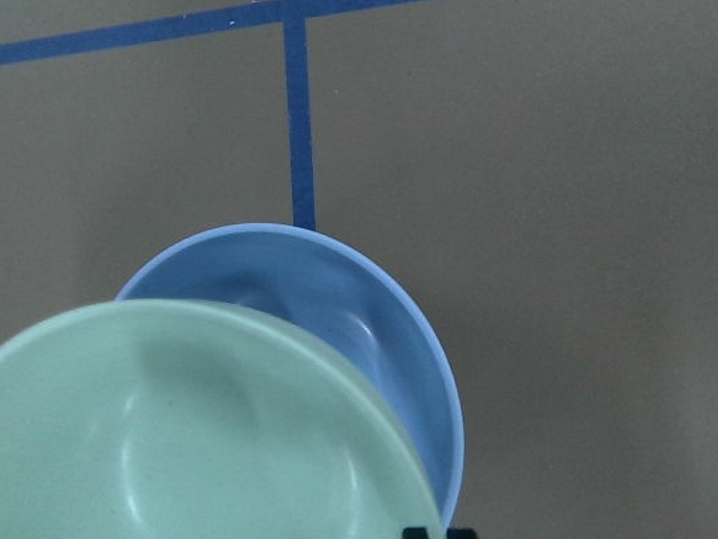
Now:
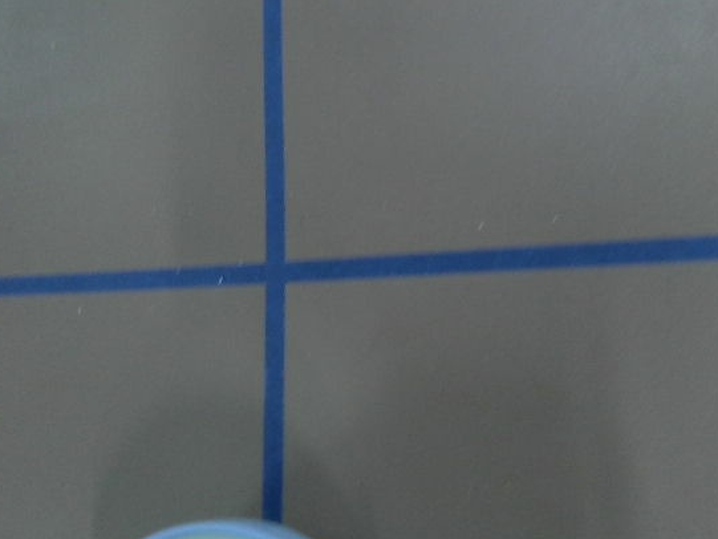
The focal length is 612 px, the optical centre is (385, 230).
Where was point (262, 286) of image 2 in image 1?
[278, 24]
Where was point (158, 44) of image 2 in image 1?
out of view
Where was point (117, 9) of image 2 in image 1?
out of view
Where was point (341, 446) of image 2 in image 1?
[375, 189]
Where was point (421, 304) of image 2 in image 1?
[460, 26]
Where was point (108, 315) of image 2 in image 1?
[110, 74]
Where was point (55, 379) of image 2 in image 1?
[58, 147]
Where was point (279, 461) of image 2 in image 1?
[307, 210]
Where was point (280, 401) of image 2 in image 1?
[305, 147]
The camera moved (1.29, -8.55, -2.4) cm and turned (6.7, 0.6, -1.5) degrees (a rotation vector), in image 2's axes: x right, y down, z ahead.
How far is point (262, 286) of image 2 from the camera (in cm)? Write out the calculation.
In image 1: (278, 24)
Lens distortion: small
Corrected for the turn = (278, 24) rotated by (-6.7, -0.6, 1.5) degrees = (279, 98)
Shift in y = 98 - 286 = -188 px
Pixels from centre = 98 - 230 = -132 px
Depth = (focal length * move down - pixels from centre * move ahead) / shift = (612 * (-8.55) - (-132) * (-2.4)) / (-188) = (-5232.6 - 316.8) / (-188) = -5549.4 / (-188) = 29.5 cm
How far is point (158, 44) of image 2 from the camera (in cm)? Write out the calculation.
In image 1: out of view, so can't triangulate
Estimated depth: about 32.7 cm
